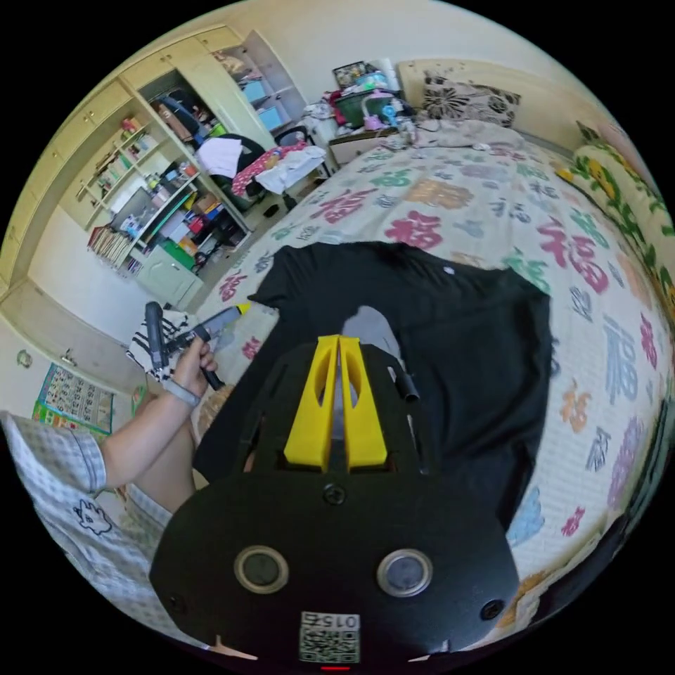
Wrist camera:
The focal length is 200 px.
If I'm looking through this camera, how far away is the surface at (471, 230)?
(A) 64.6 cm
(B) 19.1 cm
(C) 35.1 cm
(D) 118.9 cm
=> (C)
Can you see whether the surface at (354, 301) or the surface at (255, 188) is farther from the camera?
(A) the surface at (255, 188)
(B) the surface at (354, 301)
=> (A)
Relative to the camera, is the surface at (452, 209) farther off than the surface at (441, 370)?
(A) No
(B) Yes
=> (B)
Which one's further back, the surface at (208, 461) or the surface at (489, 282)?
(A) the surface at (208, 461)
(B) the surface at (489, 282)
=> (A)
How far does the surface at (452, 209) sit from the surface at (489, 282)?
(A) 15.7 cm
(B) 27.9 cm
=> (B)
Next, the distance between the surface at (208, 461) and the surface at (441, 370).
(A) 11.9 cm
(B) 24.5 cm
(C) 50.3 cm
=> (C)
